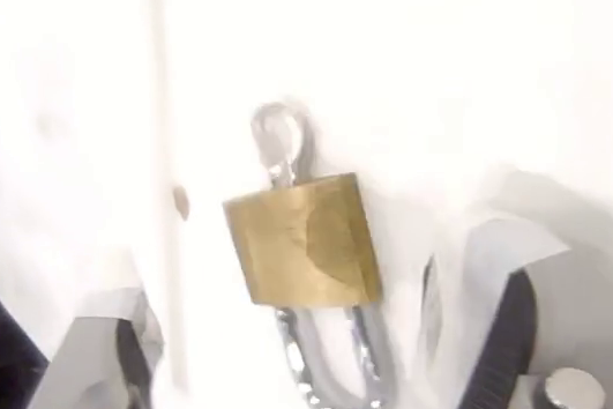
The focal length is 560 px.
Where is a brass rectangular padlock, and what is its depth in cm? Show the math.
Pixel: (305, 246)
Edge pixels: (288, 186), (317, 306)
Span in pixels = √((317 - 288)² + (306 - 186)²) = 123 px
Physical span ≈ 3.2 cm
Depth = focal length · physical span / span in pixels = 560 · 3.2 / 123 = 14.6 cm
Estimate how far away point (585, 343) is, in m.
0.086
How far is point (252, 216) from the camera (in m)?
0.148
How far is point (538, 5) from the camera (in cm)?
9.2
